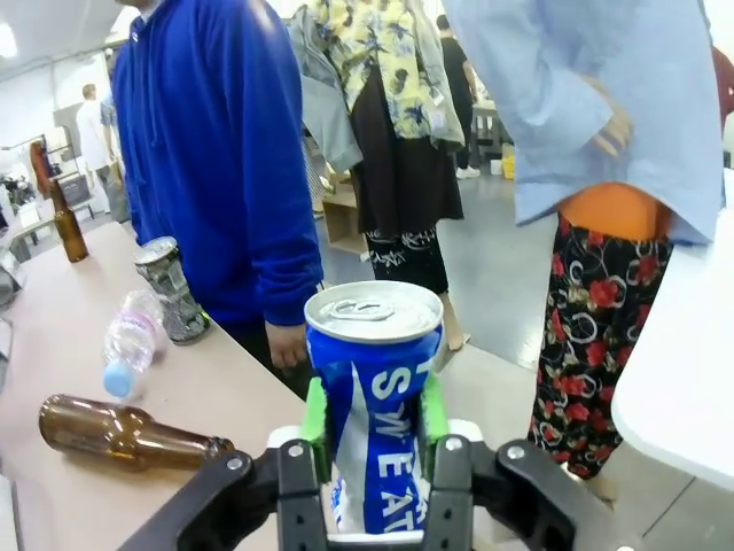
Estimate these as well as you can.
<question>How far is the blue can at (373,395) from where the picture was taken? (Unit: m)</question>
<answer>0.125 m</answer>
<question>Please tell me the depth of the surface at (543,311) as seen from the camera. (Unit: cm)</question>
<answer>194.4 cm</answer>
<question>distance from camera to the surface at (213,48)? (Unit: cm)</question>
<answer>49.3 cm</answer>
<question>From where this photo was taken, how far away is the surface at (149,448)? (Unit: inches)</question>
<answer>10.1 in</answer>
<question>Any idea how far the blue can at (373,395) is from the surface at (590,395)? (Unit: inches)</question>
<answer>28.9 in</answer>
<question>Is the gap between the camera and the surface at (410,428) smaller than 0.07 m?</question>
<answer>no</answer>
